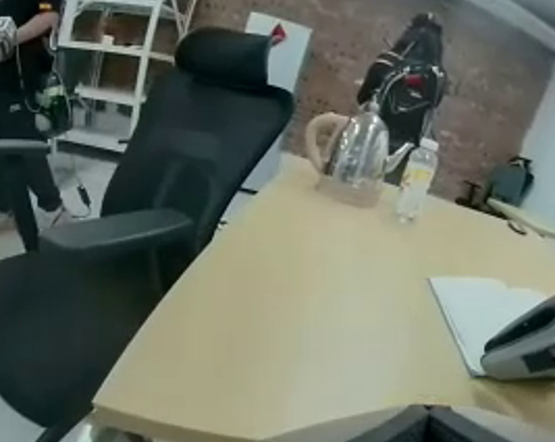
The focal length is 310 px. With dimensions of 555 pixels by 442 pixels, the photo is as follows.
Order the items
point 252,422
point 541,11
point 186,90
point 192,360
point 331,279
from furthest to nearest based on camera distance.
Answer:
1. point 541,11
2. point 186,90
3. point 331,279
4. point 192,360
5. point 252,422

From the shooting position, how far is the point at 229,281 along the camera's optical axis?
36.9cm

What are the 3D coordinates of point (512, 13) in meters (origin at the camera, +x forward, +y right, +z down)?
(2.356, 2.133, -2.310)

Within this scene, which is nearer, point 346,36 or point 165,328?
point 165,328

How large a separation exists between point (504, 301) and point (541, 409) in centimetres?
21.8

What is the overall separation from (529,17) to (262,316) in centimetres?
383.0

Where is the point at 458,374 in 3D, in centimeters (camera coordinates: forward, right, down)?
(25.3, 17.0, 15.7)

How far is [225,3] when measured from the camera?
122.94 inches

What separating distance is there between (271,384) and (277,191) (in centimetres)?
50.2

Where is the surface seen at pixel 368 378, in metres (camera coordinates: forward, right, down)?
(0.249, 0.072, 0.140)

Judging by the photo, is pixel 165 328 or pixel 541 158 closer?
pixel 165 328

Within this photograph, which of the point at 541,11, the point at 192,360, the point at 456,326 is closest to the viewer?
the point at 192,360

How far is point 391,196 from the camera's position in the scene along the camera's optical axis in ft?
2.953

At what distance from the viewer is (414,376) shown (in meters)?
0.252

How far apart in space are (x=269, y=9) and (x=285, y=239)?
336.0 cm

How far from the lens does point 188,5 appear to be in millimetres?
3109

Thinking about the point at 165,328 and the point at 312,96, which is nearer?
the point at 165,328

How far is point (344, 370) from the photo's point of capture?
0.258 m

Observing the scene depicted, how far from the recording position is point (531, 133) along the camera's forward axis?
2.751 meters

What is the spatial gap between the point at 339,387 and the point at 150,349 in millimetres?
158

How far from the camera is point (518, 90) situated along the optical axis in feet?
8.931

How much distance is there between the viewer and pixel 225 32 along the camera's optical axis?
0.870 metres

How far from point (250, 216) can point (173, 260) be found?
161mm
